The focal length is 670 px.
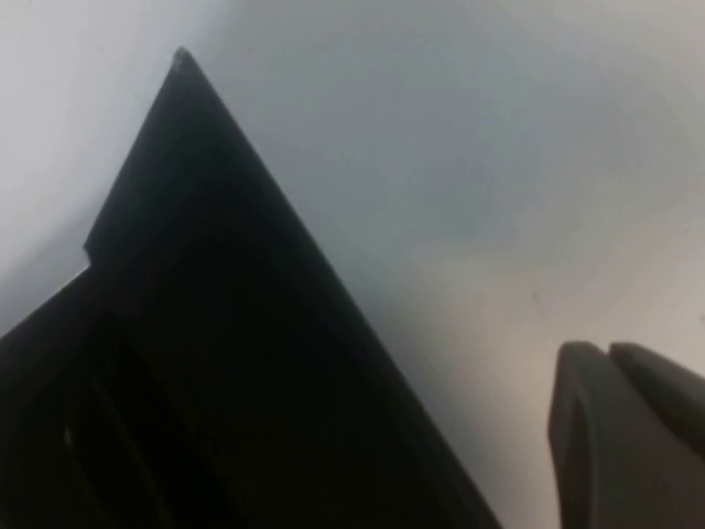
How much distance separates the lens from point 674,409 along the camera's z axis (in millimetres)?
88

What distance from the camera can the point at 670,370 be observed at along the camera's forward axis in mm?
102

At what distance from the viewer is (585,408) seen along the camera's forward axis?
0.316ft

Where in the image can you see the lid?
(220,364)

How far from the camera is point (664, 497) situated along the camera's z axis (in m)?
0.058

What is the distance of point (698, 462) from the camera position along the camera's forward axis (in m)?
0.070

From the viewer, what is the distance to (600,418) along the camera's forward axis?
8.6 centimetres

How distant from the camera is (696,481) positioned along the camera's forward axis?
0.064 metres

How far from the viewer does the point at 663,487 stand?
0.061m
